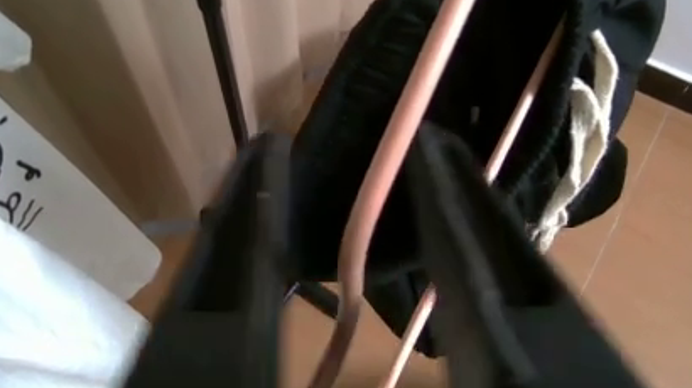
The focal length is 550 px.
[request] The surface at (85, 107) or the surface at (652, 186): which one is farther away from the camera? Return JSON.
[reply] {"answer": "surface at (652, 186)"}
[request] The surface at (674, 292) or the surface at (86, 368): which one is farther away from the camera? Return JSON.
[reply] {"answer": "surface at (674, 292)"}
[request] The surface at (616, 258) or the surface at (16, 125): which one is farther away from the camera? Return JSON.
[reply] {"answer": "surface at (616, 258)"}
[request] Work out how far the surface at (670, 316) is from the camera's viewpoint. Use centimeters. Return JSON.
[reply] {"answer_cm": 122}
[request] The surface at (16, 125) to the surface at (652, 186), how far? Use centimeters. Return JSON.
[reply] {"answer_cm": 138}
